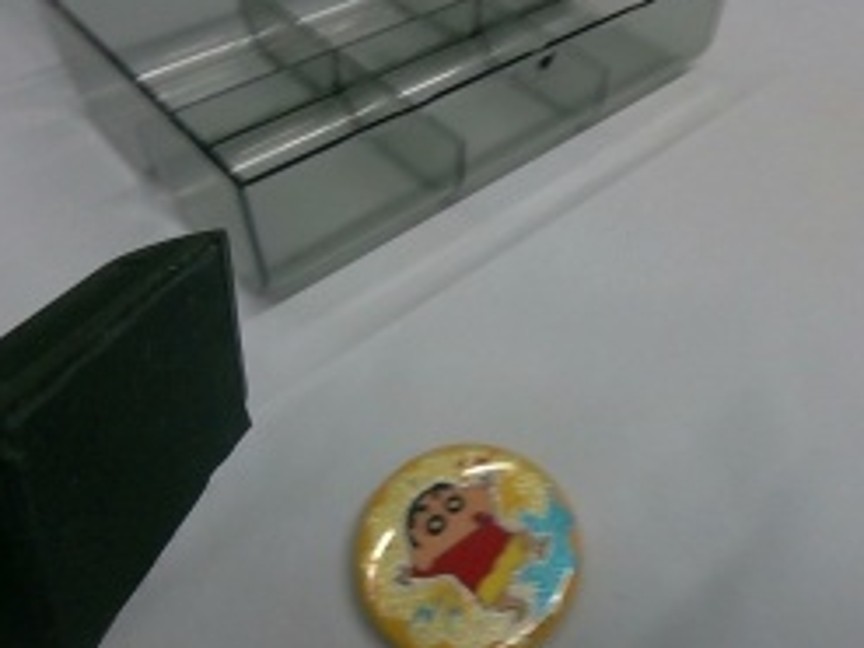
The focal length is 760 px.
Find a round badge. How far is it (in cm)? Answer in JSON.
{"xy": [466, 537], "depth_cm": 15.5}
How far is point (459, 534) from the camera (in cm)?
15.6
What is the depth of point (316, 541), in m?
0.156
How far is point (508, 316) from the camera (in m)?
0.201
